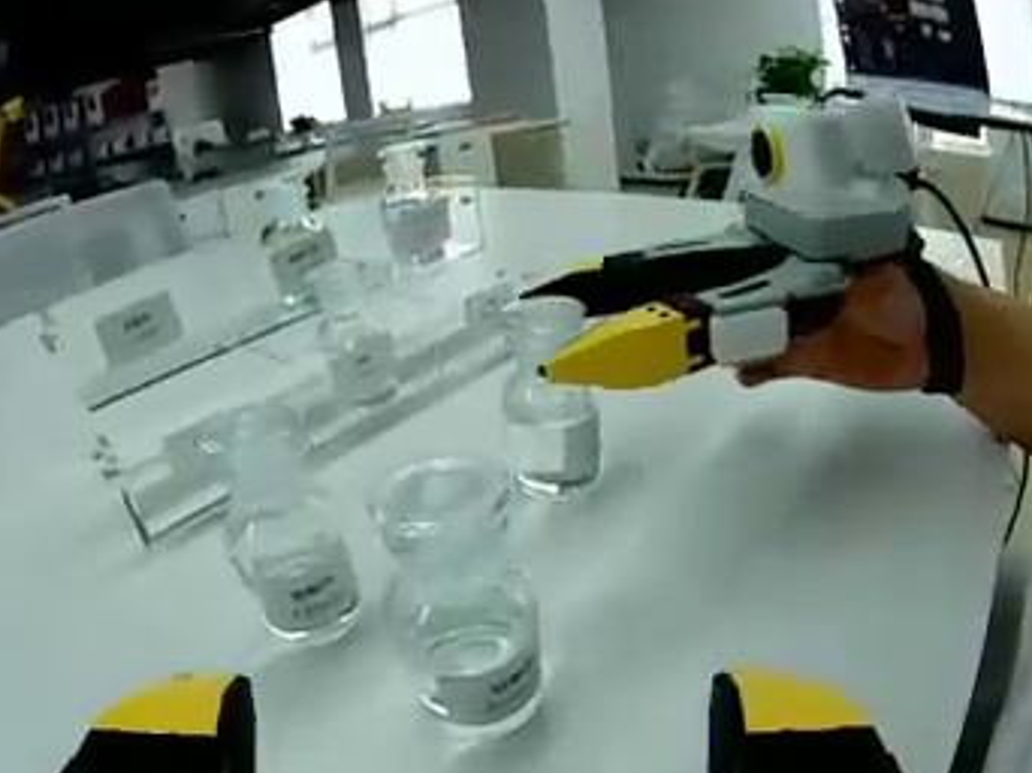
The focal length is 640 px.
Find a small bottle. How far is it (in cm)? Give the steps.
Pixel: (360, 357)
Opposite edges: (335, 261), (373, 404)
Apparent size = √((373 - 335)² + (404 - 261)²) = 148 px
True size ≈ 9.3 cm
Depth = focal length × true size / apparent size = 640 × 9.3 / 148 = 40.2 cm
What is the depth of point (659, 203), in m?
0.934
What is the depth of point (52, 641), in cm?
23.2
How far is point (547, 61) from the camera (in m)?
3.901
